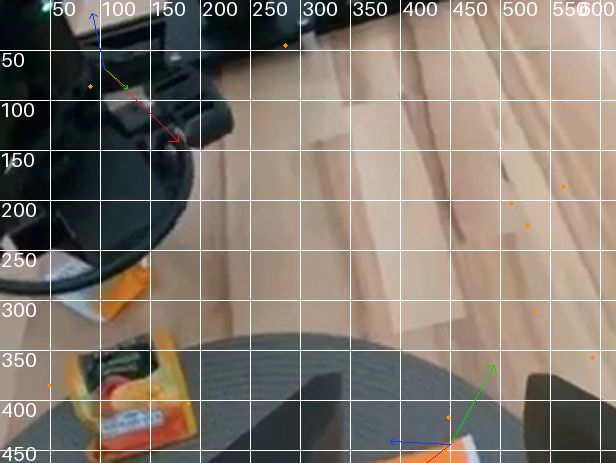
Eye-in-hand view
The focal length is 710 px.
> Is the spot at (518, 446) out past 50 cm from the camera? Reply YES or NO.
NO
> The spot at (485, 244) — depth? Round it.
About 42 cm
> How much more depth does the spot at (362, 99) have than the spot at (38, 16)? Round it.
About 21 cm
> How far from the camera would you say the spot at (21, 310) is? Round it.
About 48 cm
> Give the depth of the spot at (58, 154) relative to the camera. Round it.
About 36 cm
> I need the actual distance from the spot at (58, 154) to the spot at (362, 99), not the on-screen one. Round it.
About 25 cm
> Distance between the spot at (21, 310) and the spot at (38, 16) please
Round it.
About 23 cm
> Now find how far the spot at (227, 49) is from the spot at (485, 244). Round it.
About 29 cm
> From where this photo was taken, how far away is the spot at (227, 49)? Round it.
About 59 cm
